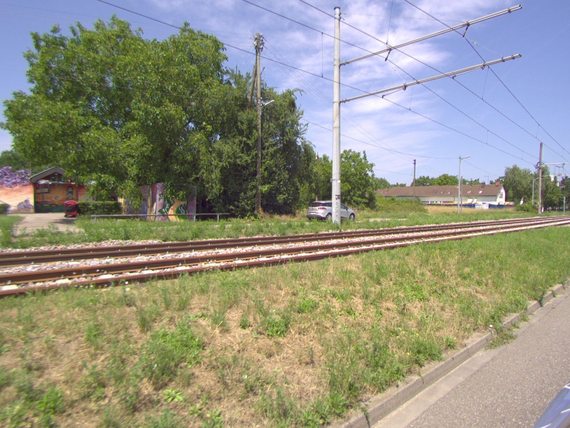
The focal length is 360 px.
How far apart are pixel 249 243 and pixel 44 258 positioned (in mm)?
4797

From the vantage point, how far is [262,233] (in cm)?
1342

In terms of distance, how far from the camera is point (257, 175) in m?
22.5

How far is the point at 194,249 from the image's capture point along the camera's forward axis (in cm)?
887

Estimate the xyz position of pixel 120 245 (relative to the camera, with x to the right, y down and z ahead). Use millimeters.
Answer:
(-4466, 819, 9727)

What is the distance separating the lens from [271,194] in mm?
23945

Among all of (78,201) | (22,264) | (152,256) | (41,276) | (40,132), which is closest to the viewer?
(41,276)

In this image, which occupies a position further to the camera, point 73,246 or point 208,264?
point 73,246

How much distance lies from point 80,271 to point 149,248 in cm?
385

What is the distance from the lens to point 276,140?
79.2 feet

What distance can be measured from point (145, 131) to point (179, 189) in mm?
3937

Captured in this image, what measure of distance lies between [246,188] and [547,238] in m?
15.7

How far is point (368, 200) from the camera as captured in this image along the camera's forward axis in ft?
182

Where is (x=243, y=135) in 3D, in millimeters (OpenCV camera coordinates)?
(-2626, -4770, 22443)

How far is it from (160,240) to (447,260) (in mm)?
7739

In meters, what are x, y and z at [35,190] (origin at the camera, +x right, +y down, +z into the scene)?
(-26.96, -2.52, 38.95)

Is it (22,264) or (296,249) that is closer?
(22,264)

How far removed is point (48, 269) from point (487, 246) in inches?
357

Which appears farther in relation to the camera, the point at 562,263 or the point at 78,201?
the point at 78,201

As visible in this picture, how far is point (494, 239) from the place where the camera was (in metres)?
9.84

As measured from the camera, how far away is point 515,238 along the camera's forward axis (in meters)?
10.4

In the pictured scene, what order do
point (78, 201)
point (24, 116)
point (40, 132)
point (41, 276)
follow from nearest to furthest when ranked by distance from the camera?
point (41, 276)
point (40, 132)
point (24, 116)
point (78, 201)

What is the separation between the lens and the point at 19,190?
37081mm
